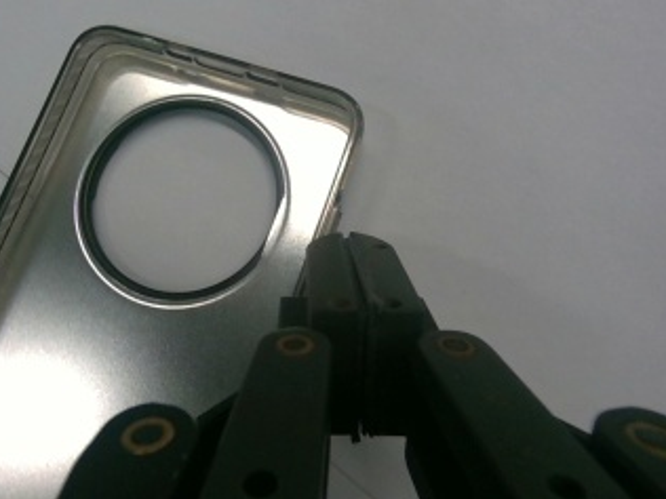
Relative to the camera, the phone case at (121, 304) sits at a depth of 4.5 inches.
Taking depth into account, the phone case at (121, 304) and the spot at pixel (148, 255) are 0.6 inches apart.
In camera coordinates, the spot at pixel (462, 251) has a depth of 4.6 inches.
